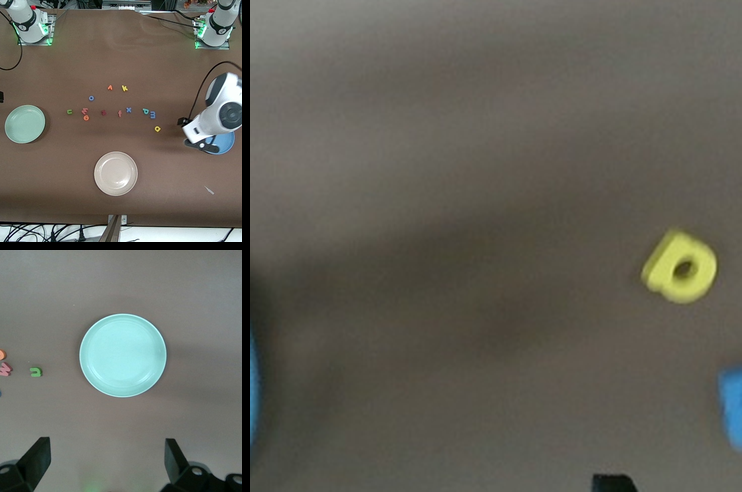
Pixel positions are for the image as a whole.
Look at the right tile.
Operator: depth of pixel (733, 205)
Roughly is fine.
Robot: About 0.32 m from the camera.
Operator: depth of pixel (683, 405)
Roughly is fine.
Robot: About 0.35 m from the camera.
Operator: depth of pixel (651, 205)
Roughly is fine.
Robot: About 0.32 m from the camera.
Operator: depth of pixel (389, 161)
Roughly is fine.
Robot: About 0.29 m from the camera.
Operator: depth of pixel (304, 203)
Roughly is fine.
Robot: About 0.30 m from the camera.
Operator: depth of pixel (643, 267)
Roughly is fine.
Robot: About 0.33 m from the camera.
